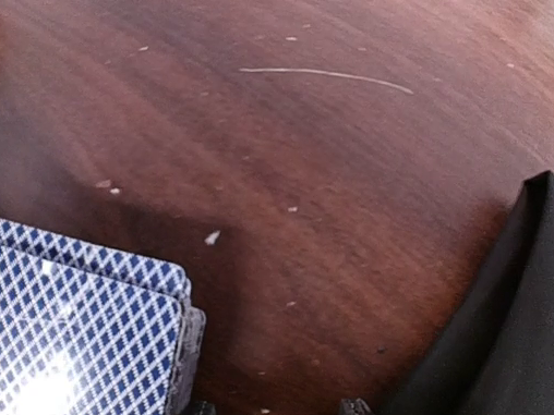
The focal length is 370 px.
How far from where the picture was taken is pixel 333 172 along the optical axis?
106mm

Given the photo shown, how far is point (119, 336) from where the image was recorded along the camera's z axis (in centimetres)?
7.0

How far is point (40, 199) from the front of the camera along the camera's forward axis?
10.6cm

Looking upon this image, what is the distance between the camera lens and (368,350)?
96mm

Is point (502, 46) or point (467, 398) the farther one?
point (502, 46)

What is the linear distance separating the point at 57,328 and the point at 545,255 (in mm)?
123

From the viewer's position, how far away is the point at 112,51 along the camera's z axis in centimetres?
11.6

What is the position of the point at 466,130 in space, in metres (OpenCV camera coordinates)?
(0.061, -0.025, 0.108)

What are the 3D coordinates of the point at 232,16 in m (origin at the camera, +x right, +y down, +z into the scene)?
(-0.015, -0.067, 0.118)

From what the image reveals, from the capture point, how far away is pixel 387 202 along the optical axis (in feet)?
0.342

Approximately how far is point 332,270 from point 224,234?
32mm

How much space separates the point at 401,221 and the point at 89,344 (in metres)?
0.087

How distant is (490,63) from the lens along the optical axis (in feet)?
0.372

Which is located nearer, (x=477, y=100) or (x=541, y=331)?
(x=541, y=331)

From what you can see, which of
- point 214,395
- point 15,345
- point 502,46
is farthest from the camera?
point 502,46

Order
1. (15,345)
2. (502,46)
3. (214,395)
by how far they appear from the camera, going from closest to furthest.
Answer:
(15,345), (214,395), (502,46)

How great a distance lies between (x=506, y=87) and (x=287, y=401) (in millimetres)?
127

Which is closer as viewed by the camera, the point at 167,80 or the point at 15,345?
the point at 15,345

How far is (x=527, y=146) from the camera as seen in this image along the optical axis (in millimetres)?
107

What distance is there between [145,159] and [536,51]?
0.152 meters

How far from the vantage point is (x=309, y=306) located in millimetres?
99

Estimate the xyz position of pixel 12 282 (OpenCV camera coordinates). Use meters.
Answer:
(-0.062, 0.017, 0.071)

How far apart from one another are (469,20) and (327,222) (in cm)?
9.8
